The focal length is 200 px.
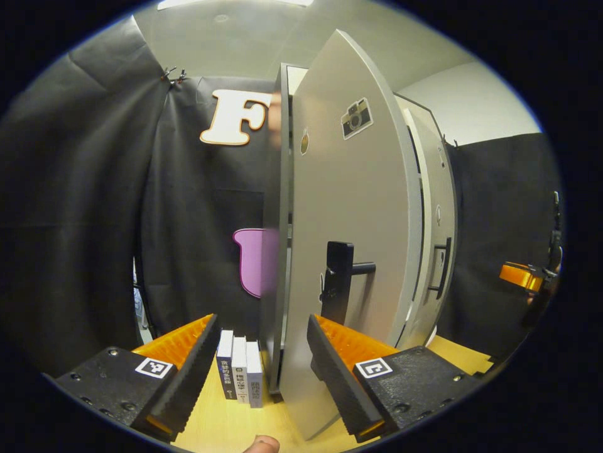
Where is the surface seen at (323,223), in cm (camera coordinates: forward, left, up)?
(23.8, -2.6, 0.4)

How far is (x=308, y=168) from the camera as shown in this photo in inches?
11.01

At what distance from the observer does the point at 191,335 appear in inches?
3.67

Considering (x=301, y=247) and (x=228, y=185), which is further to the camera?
(x=228, y=185)

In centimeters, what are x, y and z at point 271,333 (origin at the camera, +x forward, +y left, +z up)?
(34.7, 5.0, -24.1)

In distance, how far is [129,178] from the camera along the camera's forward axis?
388 millimetres

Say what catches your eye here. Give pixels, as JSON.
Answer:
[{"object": "dark handle", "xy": [338, 283]}]

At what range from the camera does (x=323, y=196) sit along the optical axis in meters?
0.238

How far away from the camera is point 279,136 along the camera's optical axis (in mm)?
351

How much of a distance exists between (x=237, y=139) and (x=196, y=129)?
0.163 m

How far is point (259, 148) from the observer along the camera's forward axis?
25.45 inches

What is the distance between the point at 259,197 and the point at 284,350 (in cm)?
52.4

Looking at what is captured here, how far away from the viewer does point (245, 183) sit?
64.0cm

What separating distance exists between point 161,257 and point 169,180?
0.952ft

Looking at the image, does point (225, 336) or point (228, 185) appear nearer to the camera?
point (225, 336)

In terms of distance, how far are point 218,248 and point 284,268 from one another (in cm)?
38.1

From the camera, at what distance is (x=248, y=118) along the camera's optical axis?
2.023ft

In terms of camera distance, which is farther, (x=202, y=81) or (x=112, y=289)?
(x=202, y=81)
